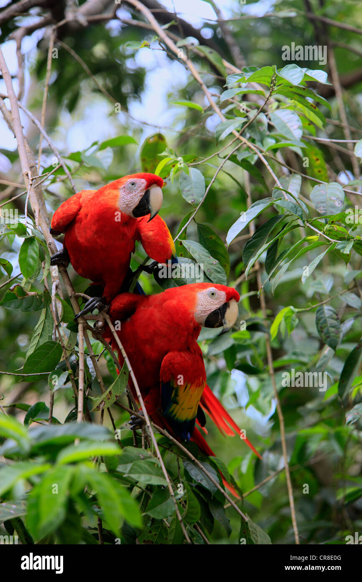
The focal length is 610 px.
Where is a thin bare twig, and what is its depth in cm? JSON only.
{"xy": [149, 426], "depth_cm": 108.9}
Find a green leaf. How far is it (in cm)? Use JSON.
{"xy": [65, 435], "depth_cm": 82.5}
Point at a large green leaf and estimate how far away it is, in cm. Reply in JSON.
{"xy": [49, 501], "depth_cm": 79.3}
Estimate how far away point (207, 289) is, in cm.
146.5
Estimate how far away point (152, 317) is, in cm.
148.7
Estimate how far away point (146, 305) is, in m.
1.511
